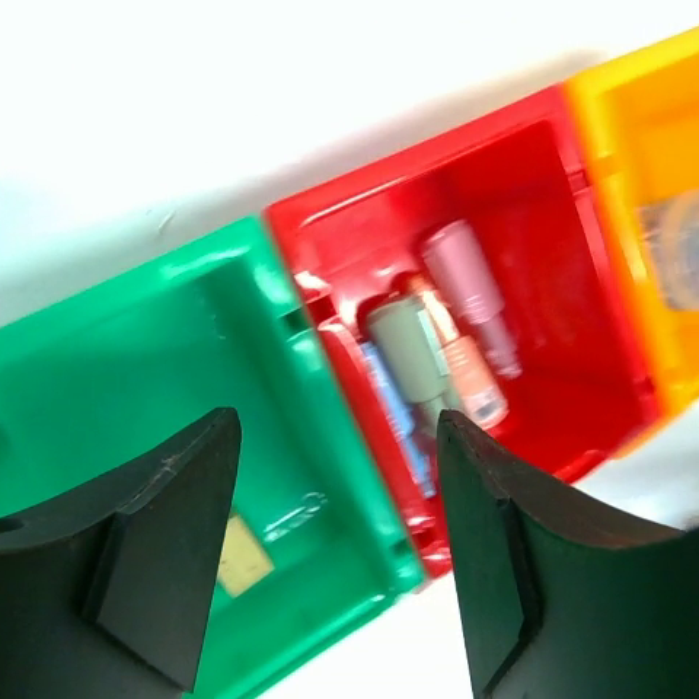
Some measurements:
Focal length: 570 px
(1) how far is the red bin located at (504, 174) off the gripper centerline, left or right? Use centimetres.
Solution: right by 6.6 centimetres
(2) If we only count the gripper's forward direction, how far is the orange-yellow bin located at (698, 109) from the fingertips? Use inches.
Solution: ~7.2 inches
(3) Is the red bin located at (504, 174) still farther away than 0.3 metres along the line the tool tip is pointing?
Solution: no
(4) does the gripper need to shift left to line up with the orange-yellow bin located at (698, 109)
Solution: no
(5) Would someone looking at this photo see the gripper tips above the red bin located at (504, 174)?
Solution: no
